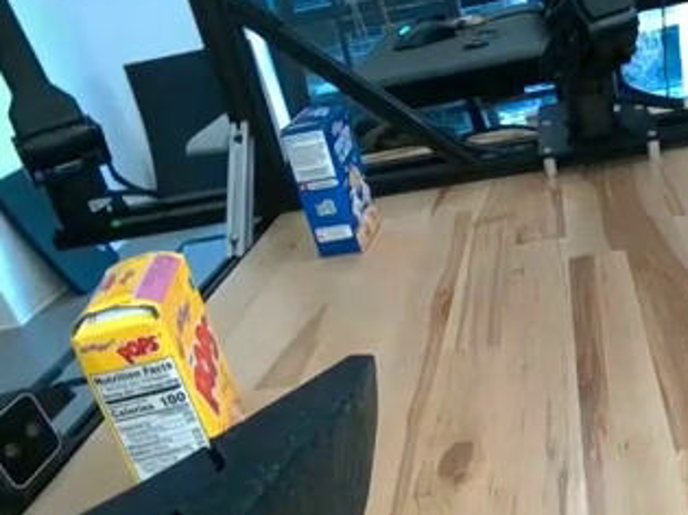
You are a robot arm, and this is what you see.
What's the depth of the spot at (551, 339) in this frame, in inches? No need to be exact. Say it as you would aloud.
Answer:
Seventeen inches
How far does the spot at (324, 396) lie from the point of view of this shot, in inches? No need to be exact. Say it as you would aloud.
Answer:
Four inches
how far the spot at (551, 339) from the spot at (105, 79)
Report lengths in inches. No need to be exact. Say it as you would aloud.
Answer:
One hundred forty-four inches
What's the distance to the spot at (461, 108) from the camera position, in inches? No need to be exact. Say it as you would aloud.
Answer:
Forty-four inches
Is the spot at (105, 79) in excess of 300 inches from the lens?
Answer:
No
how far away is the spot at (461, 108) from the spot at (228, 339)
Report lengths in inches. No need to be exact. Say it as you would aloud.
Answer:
Twenty-seven inches
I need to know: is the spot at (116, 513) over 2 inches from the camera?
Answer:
Yes
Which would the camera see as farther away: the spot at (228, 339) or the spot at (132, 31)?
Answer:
The spot at (132, 31)
